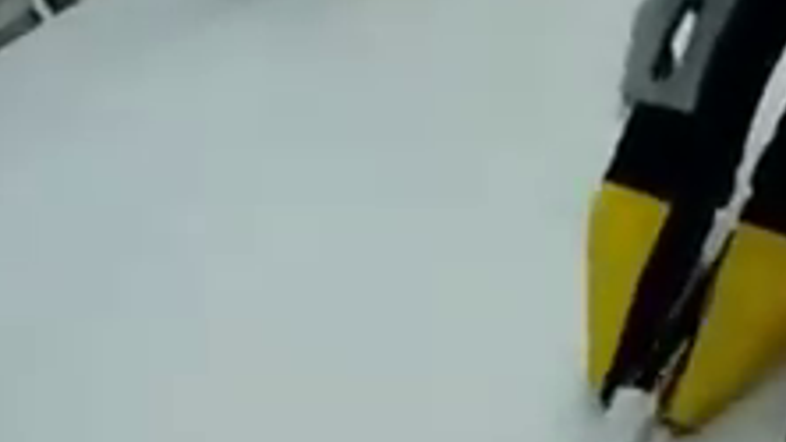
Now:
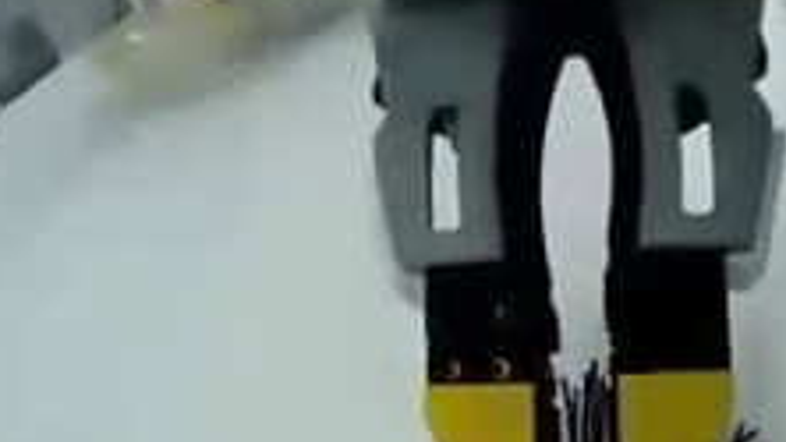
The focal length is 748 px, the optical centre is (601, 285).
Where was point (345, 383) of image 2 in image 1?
[463, 212]
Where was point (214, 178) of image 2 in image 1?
[352, 34]
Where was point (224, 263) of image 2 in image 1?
[352, 101]
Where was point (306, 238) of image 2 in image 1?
[442, 89]
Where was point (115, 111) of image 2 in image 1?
out of view
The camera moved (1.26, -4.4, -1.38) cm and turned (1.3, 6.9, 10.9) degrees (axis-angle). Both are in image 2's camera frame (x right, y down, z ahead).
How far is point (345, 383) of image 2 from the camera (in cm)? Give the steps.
In image 1: (463, 212)
Lens distortion: too large to triangulate
Depth ~ 26.7 cm
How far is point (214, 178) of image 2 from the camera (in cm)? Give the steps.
In image 1: (352, 34)
Lens distortion: too large to triangulate
Depth ~ 43.5 cm
